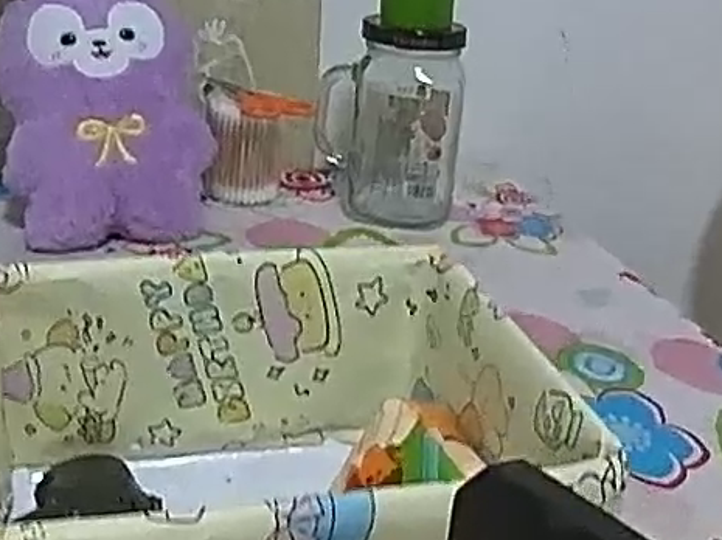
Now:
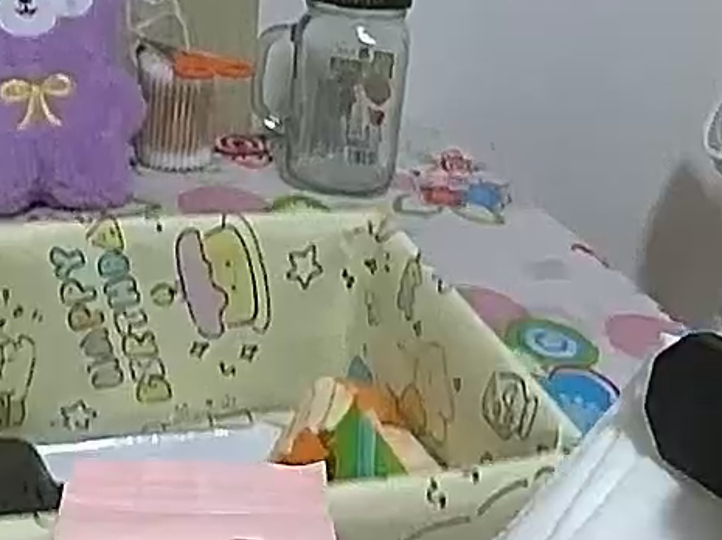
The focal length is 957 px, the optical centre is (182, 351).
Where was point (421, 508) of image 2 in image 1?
hidden
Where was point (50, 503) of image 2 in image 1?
[150, 507]
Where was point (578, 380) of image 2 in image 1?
[625, 401]
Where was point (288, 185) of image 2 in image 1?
[349, 218]
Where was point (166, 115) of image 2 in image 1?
[234, 152]
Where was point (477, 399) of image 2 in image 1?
[529, 415]
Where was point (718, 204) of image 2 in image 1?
out of view
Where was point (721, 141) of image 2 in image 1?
out of view
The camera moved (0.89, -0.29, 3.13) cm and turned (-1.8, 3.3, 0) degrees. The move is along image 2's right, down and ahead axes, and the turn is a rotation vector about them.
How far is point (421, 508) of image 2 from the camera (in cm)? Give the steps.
Same point in image 1: hidden, so can't triangulate
Depth by eye ≈ 21.1 cm
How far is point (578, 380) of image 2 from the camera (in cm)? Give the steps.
Same point in image 1: (625, 401)
Lens distortion: too large to triangulate
Depth by eye ≈ 43.3 cm
